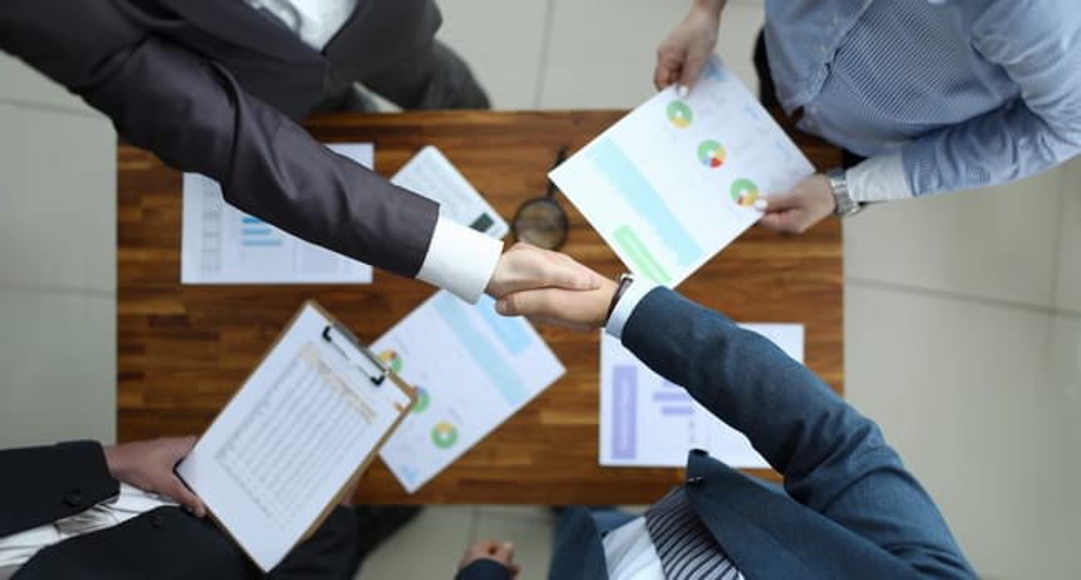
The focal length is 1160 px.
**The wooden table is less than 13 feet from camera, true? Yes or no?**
Yes.

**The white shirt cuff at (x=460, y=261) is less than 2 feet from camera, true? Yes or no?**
No.

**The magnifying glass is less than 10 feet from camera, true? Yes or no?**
Yes.

